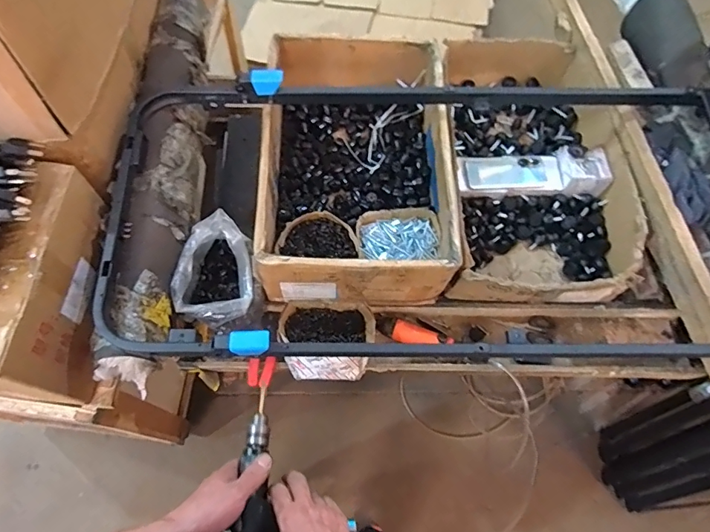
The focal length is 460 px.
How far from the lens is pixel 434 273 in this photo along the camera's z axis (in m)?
0.79

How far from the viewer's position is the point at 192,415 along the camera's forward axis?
4.685 ft

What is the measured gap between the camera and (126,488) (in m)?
1.33

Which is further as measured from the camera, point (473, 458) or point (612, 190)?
point (473, 458)

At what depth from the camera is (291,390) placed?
1491mm

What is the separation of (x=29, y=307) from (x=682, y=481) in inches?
59.33

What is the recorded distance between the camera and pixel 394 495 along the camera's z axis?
1352mm

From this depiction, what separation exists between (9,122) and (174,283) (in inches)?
13.19

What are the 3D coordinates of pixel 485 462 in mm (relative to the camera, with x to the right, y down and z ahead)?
(407, 627, 1441)

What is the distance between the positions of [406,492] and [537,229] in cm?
88.0

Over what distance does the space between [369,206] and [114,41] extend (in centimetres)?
54.5

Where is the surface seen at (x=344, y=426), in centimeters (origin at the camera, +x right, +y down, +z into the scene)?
(-3.9, 53.0, 147.0)

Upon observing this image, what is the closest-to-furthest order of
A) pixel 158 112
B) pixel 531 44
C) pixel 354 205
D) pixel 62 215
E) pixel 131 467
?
pixel 62 215 → pixel 158 112 → pixel 354 205 → pixel 531 44 → pixel 131 467

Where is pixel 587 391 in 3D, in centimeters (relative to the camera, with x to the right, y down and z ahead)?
(77.8, 43.0, 157.0)

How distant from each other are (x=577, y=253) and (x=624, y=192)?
0.15 metres

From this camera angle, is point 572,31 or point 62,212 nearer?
point 62,212

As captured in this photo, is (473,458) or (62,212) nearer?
(62,212)

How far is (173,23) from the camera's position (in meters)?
0.95

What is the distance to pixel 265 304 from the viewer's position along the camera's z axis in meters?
0.91

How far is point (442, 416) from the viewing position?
1.53m

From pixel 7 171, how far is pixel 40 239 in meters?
0.10

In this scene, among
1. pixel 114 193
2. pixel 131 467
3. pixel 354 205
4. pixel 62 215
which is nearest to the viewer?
pixel 62 215

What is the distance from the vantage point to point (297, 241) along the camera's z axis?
892 mm
